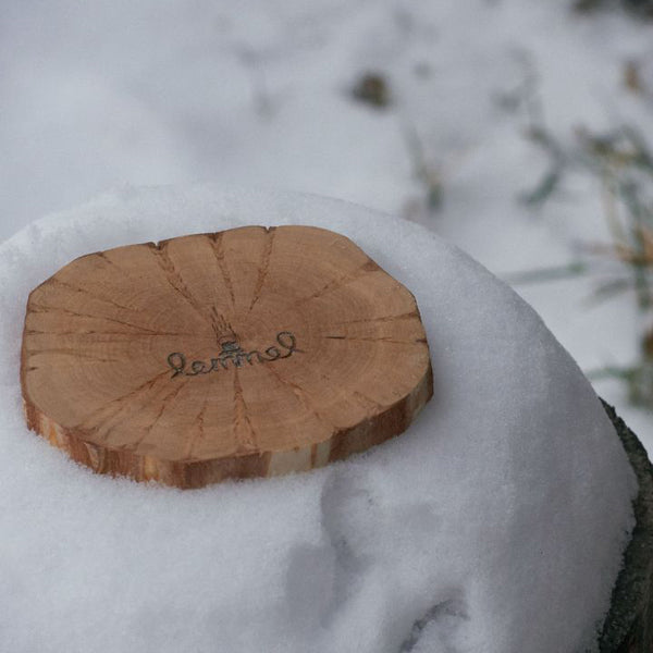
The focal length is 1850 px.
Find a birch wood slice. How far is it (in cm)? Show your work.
Location: (223, 357)
Endpoints: (21, 367), (426, 344)
Apparent size = sqrt((426 - 21)**2 + (367 - 344)**2) = 406 px
Real size ~ 19.5 cm
Depth = focal length * real size / apparent size = 1850 * 19.5 / 406 = 88.9 cm
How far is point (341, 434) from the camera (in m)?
0.850
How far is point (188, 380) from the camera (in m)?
0.879
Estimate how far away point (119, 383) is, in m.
0.874
